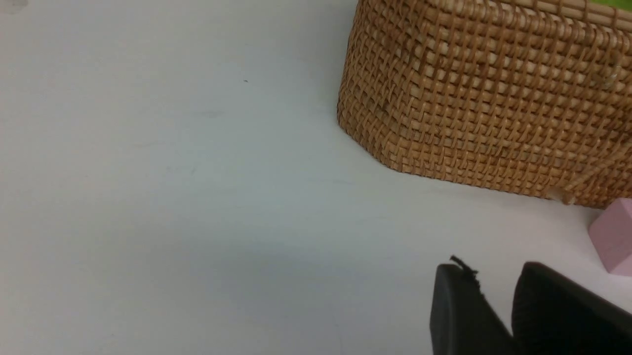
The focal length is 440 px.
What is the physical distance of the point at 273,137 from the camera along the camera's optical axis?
0.311 metres

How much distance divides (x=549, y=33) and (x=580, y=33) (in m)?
0.015

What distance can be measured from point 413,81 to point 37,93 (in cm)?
24.8

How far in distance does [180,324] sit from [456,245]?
0.163 metres

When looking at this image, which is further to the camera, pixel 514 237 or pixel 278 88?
pixel 278 88

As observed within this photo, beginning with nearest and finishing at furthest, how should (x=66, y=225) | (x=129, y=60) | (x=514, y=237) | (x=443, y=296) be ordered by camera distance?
(x=443, y=296)
(x=66, y=225)
(x=514, y=237)
(x=129, y=60)

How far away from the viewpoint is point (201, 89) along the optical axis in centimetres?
33.4

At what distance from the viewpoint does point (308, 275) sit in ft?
0.780

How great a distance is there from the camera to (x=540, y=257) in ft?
0.902

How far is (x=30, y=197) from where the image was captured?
24.2 cm

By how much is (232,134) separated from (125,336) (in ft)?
0.488

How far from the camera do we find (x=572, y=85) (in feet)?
0.819

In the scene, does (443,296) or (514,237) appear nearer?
(443,296)

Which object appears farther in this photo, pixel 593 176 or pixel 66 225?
pixel 593 176

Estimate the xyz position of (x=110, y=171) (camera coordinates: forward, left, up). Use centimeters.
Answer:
(26.4, 12.3, 0.7)

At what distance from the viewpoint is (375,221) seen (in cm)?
27.2

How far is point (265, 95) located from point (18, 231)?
18.5 cm

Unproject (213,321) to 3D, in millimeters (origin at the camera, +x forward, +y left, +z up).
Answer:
(211, 50, -66)

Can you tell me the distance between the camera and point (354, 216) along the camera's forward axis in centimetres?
27.2

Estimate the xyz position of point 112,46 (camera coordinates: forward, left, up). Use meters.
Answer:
(0.355, 0.163, 0.108)

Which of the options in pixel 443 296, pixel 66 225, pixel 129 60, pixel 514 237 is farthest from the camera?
pixel 129 60

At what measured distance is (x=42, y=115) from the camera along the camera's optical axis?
287 mm

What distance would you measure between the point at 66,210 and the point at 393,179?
19.6 cm
